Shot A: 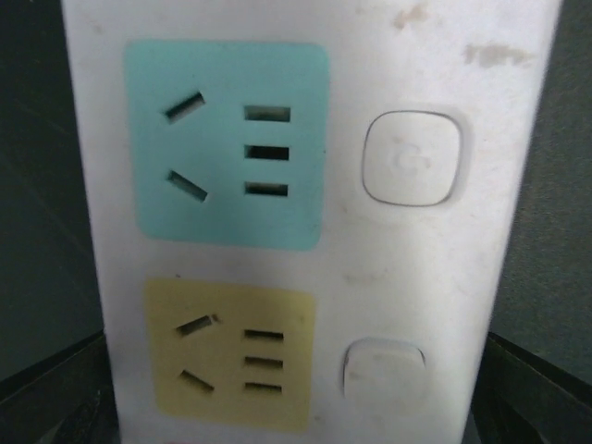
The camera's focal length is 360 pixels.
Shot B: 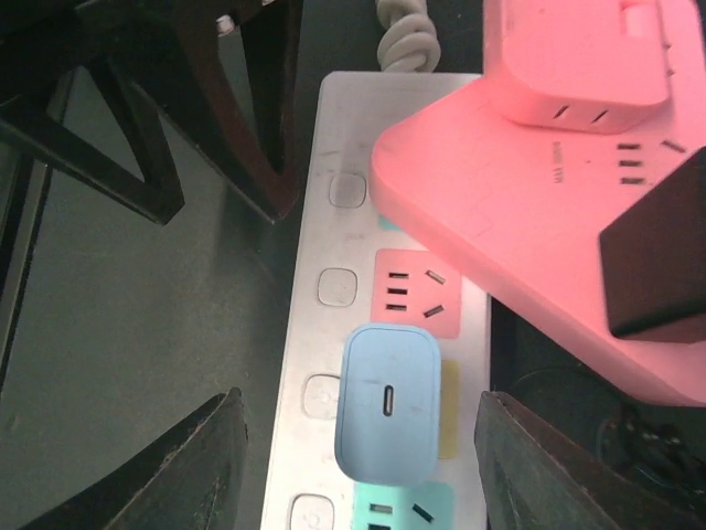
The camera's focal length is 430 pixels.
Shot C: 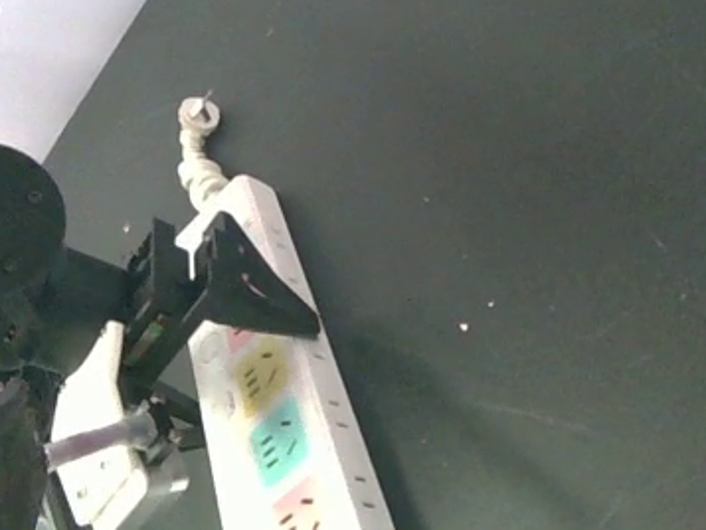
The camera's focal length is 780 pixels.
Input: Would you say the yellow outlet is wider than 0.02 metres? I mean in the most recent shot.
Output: Yes.
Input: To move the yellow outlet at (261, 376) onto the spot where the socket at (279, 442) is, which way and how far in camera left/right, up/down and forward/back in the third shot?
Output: 0.013 metres to the right, 0.024 metres down, 0.029 metres back.
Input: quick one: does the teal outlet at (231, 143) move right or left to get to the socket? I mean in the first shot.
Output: Right.
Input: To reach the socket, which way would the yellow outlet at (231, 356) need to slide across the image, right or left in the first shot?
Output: Right.
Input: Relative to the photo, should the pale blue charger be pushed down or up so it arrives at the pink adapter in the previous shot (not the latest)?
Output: Up.
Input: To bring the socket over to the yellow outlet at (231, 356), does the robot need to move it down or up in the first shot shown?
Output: Down.
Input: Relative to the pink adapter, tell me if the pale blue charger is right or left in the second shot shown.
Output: Left.
